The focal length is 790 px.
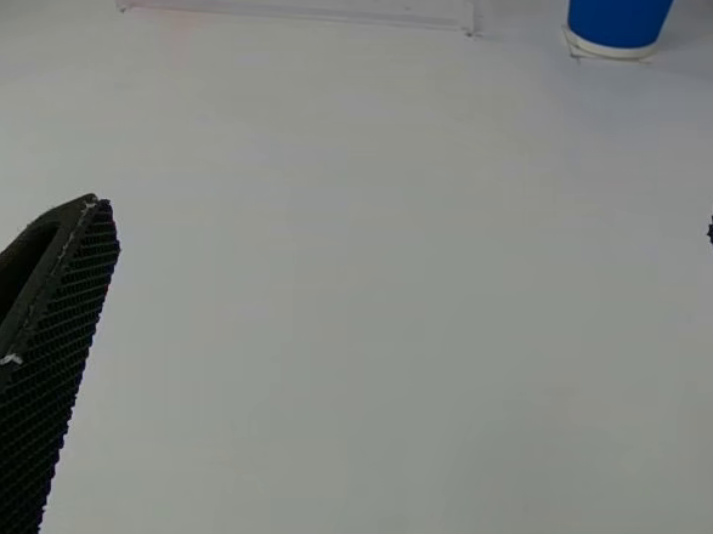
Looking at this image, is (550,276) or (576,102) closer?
(550,276)

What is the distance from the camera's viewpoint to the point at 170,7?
52.0cm

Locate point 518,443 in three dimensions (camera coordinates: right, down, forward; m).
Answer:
(0.054, 0.059, 0.265)

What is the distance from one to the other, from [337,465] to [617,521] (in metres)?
0.088

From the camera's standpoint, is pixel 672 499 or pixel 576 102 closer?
pixel 672 499

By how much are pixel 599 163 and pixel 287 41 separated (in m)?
0.208

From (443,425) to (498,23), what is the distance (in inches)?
13.77

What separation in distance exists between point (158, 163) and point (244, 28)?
162mm

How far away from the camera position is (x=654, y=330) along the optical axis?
1.017 ft

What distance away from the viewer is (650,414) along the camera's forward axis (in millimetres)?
277

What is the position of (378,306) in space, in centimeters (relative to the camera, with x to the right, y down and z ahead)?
(0.9, 1.5, 31.2)

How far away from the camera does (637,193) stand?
38.3 centimetres

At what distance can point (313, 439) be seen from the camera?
0.262 m

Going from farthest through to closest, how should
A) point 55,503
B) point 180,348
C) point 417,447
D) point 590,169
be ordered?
point 590,169
point 180,348
point 417,447
point 55,503

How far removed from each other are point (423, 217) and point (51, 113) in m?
0.205

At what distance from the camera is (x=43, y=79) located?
43.8 cm

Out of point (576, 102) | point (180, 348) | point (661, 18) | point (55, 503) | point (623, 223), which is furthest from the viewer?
point (661, 18)

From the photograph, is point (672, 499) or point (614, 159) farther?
point (614, 159)

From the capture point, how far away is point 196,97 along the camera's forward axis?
43.0 cm

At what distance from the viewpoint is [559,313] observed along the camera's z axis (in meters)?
0.314

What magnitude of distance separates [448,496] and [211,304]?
0.119 meters

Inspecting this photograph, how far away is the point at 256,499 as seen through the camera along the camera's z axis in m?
0.243

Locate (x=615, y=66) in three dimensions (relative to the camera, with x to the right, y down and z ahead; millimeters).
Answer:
(162, -126, 494)
